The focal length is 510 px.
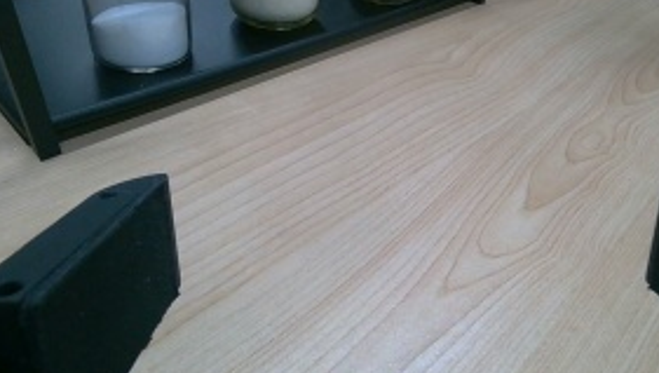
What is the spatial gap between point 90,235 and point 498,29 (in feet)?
1.641

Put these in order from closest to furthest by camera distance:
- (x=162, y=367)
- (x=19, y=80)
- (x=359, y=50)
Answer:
1. (x=162, y=367)
2. (x=19, y=80)
3. (x=359, y=50)

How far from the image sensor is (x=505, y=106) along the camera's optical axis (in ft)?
1.229

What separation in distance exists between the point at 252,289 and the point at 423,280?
0.079m

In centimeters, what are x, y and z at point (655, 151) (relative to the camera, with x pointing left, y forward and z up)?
(-22.7, 34.1, 2.4)

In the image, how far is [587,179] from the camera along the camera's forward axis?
0.310 m

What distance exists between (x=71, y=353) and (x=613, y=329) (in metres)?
0.229

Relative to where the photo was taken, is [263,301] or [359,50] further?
[359,50]

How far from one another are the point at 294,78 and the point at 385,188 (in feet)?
0.454

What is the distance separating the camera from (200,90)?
35.4 cm

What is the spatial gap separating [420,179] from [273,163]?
0.287 ft

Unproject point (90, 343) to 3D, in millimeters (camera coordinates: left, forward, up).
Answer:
(31, 70, -21)

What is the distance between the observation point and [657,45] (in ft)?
1.642

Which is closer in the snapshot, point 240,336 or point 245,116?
point 240,336

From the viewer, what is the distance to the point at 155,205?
0.286 feet

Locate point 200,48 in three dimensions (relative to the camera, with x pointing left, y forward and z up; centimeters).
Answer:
(9.6, 38.2, 10.4)

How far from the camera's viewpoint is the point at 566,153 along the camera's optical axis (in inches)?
13.04

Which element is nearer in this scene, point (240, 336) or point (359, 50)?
point (240, 336)

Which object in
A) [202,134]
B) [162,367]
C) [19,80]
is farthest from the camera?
[202,134]

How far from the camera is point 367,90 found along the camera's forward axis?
37.8 cm

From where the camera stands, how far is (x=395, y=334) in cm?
21.7

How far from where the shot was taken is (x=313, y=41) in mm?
399

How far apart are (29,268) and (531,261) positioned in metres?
0.235
